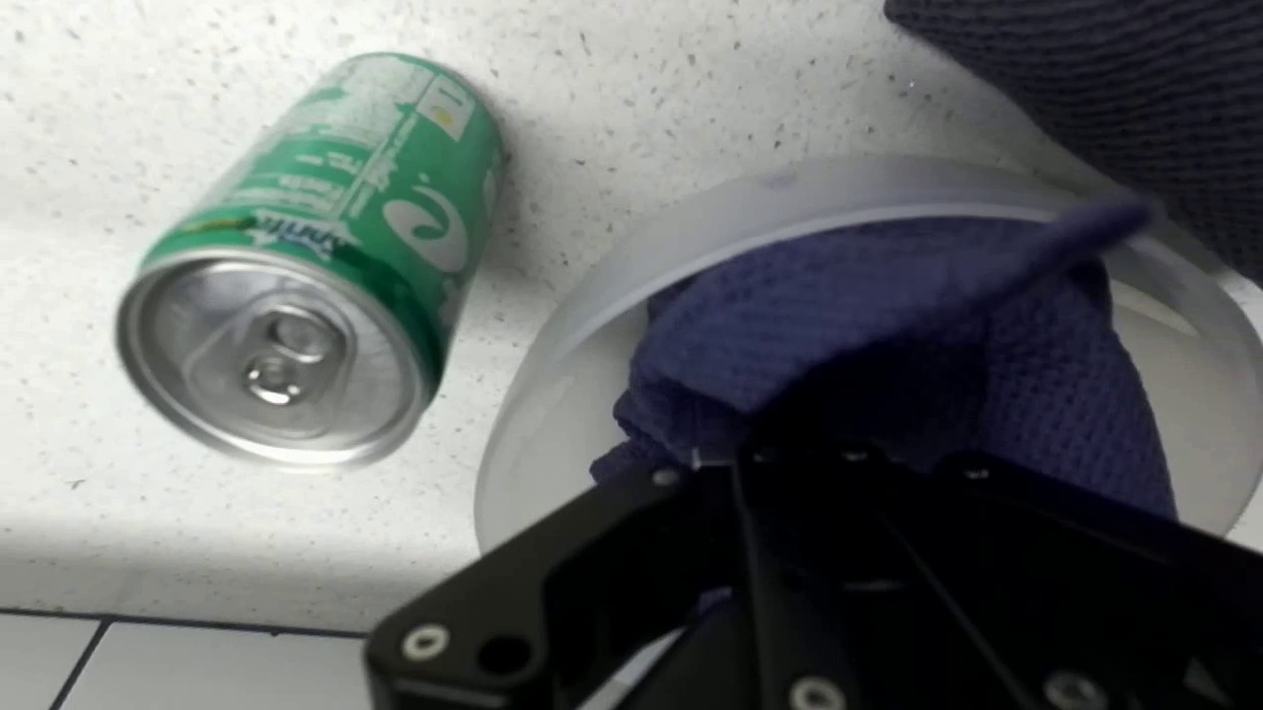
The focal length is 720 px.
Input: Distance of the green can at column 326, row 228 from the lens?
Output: It's 12.4 centimeters away.
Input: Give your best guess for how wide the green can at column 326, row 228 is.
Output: Somewhere near 5.5 centimeters.
